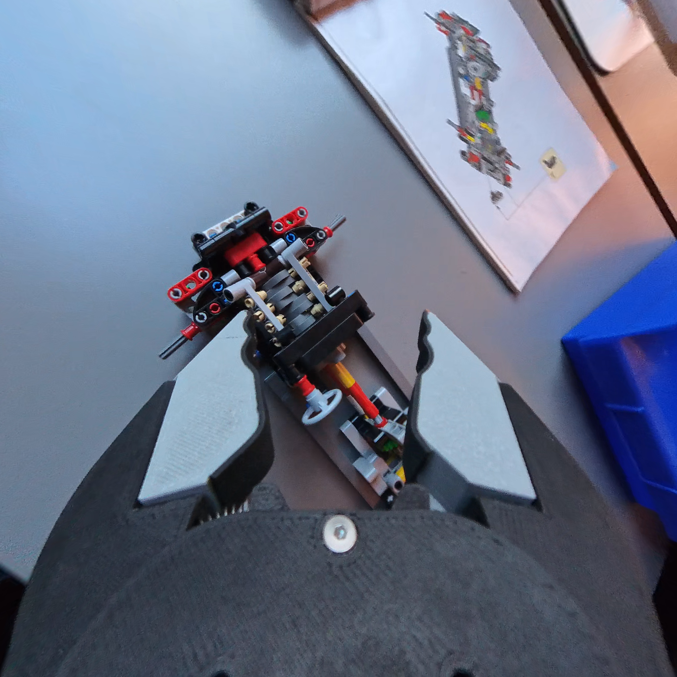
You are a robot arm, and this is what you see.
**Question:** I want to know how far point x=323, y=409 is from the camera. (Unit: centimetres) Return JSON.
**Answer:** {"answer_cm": 13.9}

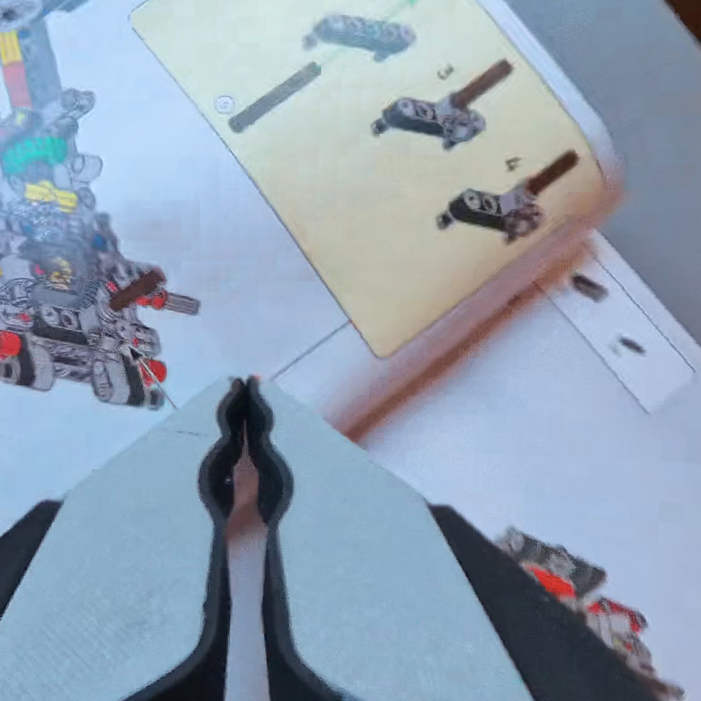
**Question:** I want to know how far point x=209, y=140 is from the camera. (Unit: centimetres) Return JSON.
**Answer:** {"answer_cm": 16.7}

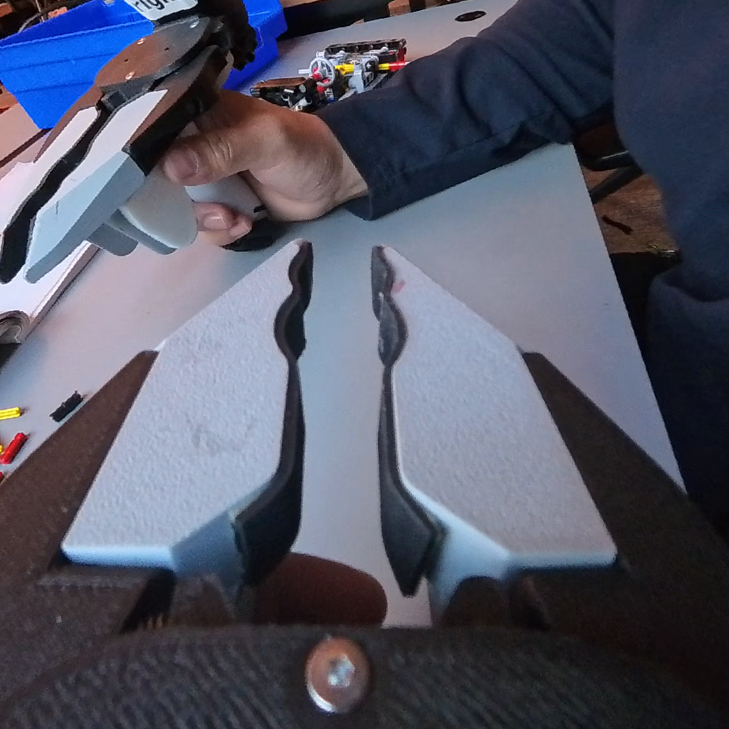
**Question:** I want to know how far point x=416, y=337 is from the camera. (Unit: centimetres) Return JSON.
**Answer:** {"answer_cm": 9.9}

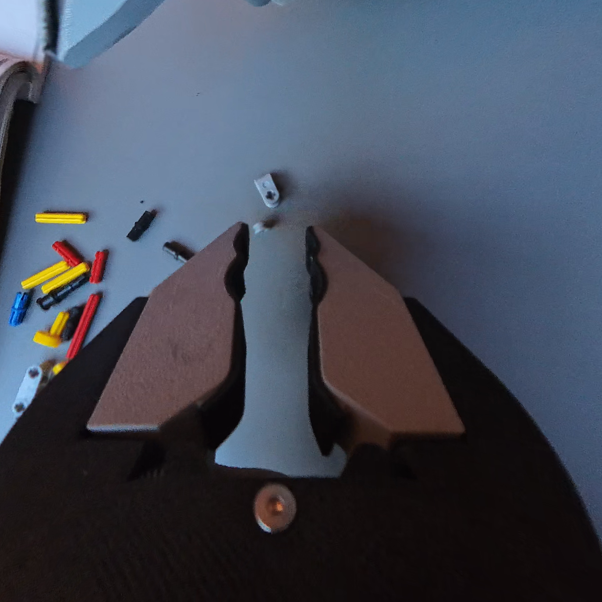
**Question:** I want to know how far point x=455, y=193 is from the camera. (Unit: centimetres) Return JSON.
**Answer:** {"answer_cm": 16.7}

